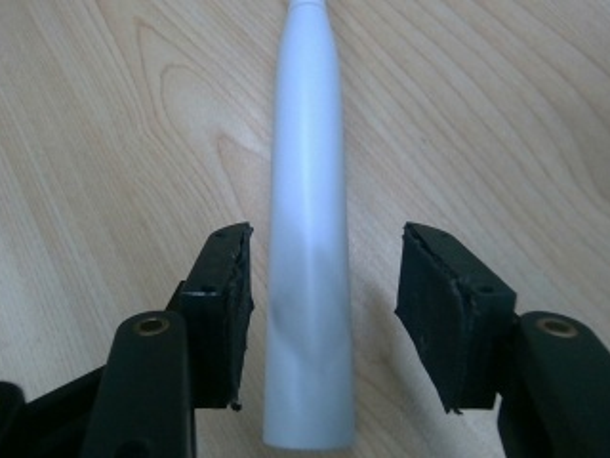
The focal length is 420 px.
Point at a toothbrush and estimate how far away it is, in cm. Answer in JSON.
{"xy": [309, 359], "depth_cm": 11.8}
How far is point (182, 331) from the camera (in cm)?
6.7
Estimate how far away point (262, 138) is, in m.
0.158
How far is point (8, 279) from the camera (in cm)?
14.9
